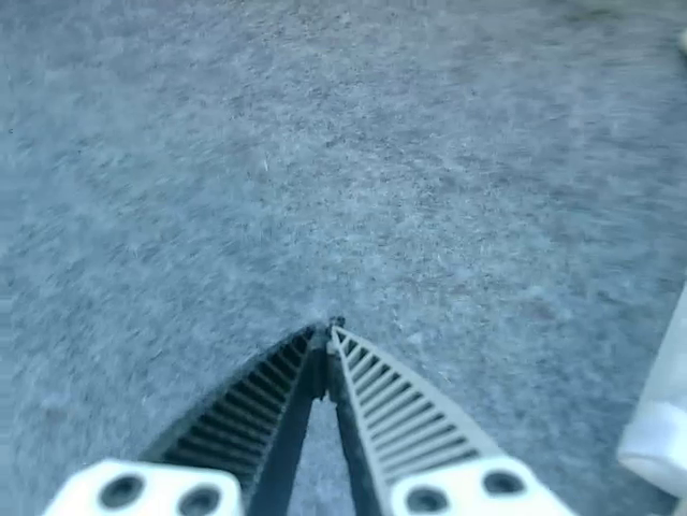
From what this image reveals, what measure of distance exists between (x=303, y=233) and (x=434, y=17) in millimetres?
147

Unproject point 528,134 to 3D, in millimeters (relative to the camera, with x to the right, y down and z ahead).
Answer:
(85, -57, 223)

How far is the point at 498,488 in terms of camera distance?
0.245ft

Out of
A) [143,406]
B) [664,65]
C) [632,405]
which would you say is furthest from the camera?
[664,65]

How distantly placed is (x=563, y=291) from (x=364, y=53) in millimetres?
165

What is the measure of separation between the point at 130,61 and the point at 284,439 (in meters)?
0.283

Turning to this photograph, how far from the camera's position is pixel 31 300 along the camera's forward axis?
233 millimetres

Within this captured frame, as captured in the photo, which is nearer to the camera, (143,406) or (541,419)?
(541,419)

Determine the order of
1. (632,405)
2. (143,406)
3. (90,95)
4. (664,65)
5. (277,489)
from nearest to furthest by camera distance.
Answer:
(277,489) < (632,405) < (143,406) < (664,65) < (90,95)

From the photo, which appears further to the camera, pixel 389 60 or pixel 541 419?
pixel 389 60

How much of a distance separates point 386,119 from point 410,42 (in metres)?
0.054

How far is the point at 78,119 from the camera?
286 millimetres

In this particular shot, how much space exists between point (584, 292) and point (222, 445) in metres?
0.152

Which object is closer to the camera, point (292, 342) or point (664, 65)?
point (292, 342)

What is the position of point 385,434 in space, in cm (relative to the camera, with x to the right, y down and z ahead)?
(0.8, 3.2, 9.0)

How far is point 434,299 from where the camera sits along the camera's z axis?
19.5cm

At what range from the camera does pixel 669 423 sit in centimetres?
12.9

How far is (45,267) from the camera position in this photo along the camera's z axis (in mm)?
241

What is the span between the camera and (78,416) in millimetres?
202

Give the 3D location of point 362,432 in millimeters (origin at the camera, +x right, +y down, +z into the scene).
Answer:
(3, 32, 91)

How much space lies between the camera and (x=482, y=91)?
23.9 centimetres

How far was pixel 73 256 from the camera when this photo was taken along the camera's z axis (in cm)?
24.0
